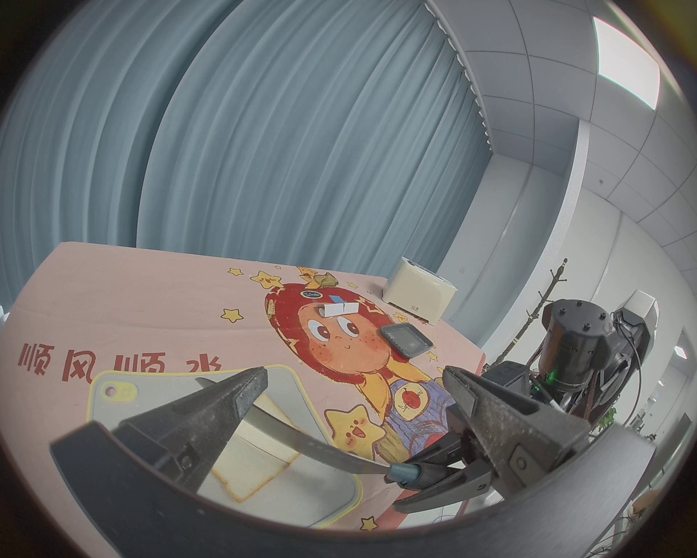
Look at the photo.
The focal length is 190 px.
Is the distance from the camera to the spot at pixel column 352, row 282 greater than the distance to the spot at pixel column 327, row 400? yes
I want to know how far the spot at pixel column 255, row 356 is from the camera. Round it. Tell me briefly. About 24 cm from the camera.
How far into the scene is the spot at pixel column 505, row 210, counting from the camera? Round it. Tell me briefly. That's 209 cm.
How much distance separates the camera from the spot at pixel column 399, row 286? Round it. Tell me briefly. The camera is 63 cm from the spot at pixel column 399, row 286.
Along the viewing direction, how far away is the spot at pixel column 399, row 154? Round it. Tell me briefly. 122 cm, roughly.
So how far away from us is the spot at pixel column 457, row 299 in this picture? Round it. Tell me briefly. Around 253 cm.
